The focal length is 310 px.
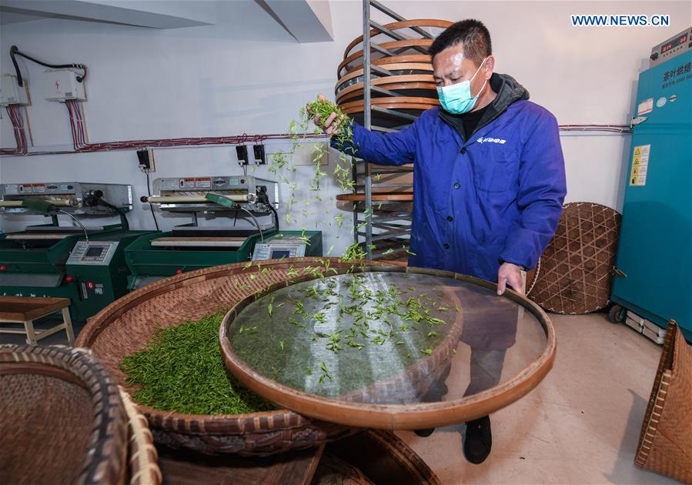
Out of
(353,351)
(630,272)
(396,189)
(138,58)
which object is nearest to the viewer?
(353,351)

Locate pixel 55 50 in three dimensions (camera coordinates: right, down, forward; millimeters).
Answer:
(-3379, -2230, 3586)

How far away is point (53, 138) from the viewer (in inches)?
146

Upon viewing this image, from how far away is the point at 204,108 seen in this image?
3375 mm

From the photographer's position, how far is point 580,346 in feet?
8.34

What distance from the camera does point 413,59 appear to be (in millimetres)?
1967

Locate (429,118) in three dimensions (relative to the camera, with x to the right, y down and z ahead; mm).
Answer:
(470, -702, 1744)

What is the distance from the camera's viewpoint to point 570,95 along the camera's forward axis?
2953mm

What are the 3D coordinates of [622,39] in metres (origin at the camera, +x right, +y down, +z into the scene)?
(2.55, -1.87, 2.85)

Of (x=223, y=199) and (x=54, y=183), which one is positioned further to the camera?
(x=54, y=183)

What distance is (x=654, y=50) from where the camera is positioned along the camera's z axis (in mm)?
2598

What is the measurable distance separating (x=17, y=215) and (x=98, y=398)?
5218 millimetres

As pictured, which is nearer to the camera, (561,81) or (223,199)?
(223,199)

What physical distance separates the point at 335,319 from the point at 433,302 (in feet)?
1.11

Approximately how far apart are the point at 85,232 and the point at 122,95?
5.70ft

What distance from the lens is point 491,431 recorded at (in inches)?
69.9

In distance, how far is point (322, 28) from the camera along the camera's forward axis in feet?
9.32

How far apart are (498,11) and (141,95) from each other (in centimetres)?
380

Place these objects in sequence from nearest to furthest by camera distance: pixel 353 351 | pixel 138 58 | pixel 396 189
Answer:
pixel 353 351, pixel 396 189, pixel 138 58

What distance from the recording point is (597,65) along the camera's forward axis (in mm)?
2898

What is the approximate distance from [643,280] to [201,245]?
3.70m

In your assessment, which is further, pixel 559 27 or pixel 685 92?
pixel 559 27

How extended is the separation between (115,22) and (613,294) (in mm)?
5845
